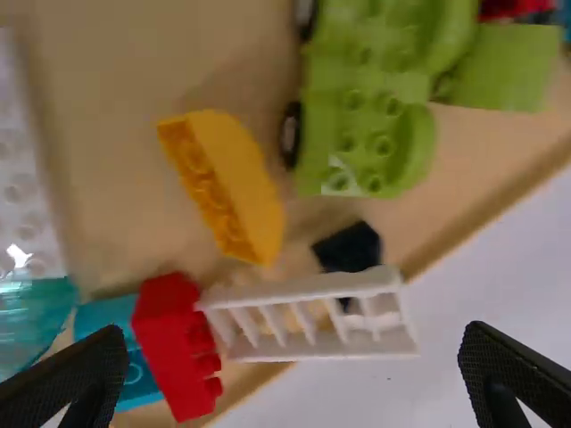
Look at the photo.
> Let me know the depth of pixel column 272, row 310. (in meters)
about 0.160 m
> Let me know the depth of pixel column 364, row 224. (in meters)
about 0.183 m
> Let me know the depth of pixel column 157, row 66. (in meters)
about 0.141 m
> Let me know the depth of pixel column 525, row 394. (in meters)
about 0.064 m
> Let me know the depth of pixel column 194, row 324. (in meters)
about 0.157 m
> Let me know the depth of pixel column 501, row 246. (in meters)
about 0.219 m
